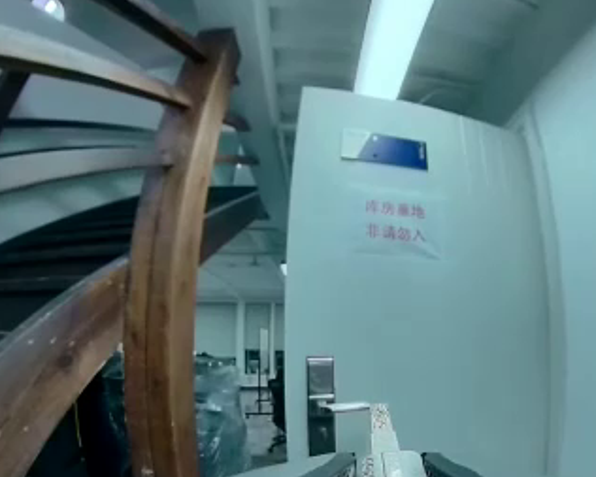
Input: From the camera, how far is the point at (x=246, y=317)? [cm]
Output: 370 centimetres
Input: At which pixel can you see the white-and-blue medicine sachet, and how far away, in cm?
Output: not in the image
Input: Depth reading at the point at (x=557, y=172)? [cm]
Output: 73 centimetres
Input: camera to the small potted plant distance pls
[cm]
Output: not visible
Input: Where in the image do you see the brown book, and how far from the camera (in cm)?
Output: brown book not found
Input: Can you see the lock plate? Answer yes or no.
Output: yes
